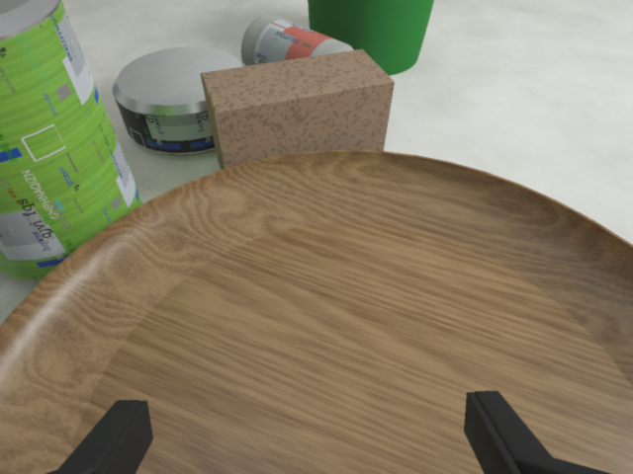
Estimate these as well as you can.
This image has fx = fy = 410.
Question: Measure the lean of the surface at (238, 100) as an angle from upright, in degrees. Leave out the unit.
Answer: 90

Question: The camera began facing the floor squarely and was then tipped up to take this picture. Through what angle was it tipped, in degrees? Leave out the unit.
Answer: 42

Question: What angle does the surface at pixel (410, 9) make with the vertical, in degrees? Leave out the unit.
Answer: 2

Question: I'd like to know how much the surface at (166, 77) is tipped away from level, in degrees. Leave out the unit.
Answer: 0

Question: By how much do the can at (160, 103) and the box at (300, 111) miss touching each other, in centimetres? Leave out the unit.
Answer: 0.7

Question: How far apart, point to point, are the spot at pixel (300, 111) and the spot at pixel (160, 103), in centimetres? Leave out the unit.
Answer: 8.7

